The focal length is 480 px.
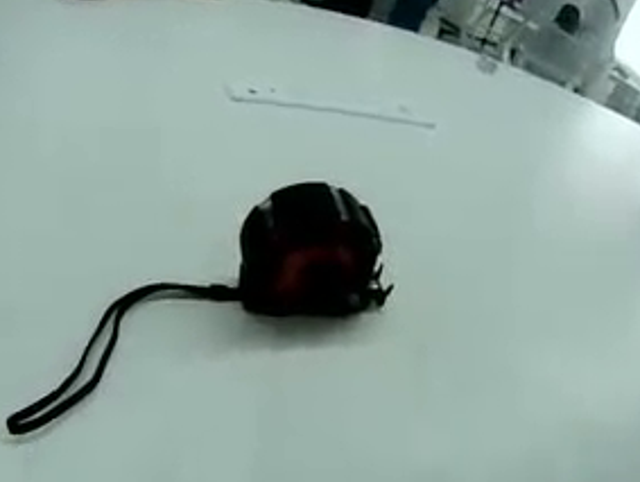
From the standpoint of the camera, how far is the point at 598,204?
69.3cm

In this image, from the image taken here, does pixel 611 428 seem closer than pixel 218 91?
Yes

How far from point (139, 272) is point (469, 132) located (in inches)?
22.52

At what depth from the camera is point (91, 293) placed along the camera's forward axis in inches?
11.21

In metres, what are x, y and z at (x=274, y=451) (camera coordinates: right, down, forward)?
(-0.025, 0.114, 0.243)

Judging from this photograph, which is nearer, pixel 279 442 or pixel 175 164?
pixel 279 442

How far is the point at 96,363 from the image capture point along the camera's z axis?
0.25 metres

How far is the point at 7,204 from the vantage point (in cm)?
31.7

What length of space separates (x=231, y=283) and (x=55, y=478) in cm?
17.7

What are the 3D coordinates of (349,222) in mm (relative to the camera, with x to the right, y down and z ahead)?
(17, -11, 280)

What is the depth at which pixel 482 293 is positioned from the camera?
40.6 centimetres

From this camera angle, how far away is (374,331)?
13.14 inches

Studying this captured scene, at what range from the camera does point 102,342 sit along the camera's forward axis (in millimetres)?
260

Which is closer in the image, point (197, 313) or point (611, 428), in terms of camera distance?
point (197, 313)

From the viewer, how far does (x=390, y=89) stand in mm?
750

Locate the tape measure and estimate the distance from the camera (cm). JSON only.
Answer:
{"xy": [313, 250], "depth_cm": 28.0}

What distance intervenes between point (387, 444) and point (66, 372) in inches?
7.59

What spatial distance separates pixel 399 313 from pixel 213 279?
139mm
